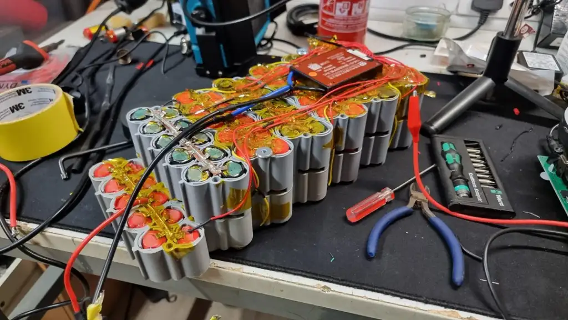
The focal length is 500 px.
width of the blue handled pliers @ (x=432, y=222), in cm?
Probably around 7.4 cm.
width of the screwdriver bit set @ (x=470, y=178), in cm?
Probably around 5.3 cm.
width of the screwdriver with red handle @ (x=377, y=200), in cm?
Probably around 1.3 cm.
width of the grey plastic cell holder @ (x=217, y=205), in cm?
Probably around 4.6 cm.
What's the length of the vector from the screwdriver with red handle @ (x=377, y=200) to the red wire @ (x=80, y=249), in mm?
Close to 252 mm.
